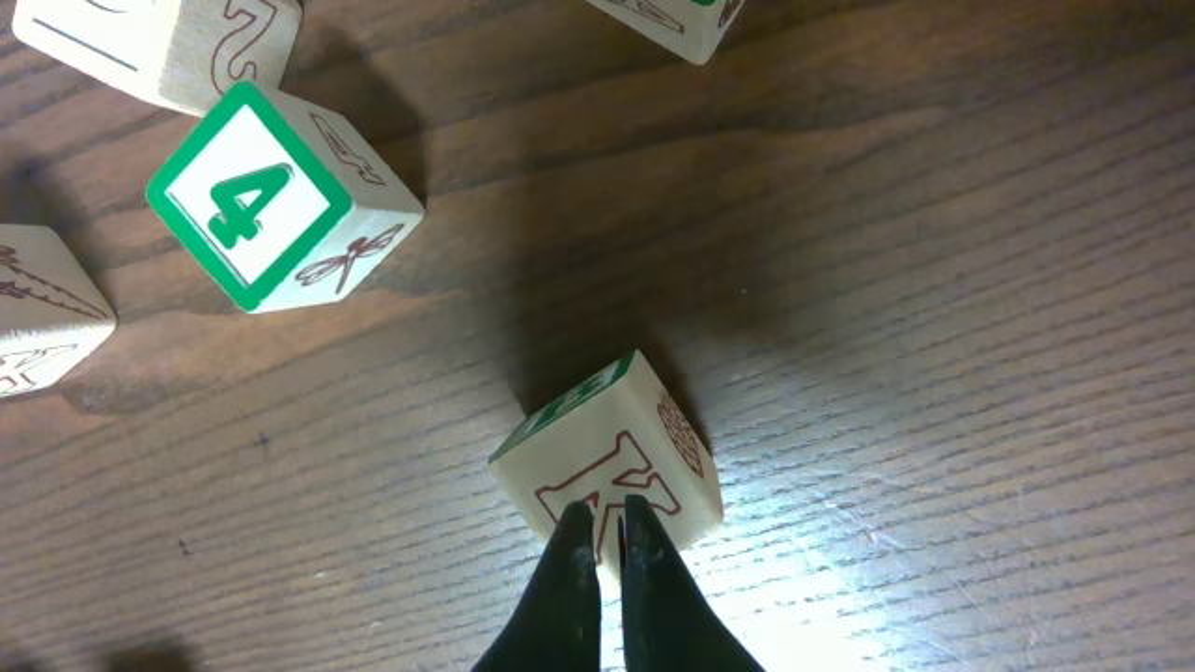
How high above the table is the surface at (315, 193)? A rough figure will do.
3 centimetres
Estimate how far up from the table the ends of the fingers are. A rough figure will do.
4 centimetres
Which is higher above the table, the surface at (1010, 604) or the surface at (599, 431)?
the surface at (599, 431)
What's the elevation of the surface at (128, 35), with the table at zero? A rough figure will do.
3 centimetres
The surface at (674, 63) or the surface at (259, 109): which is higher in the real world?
the surface at (259, 109)
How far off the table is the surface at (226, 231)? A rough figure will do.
3 centimetres
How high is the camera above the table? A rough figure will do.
13 centimetres
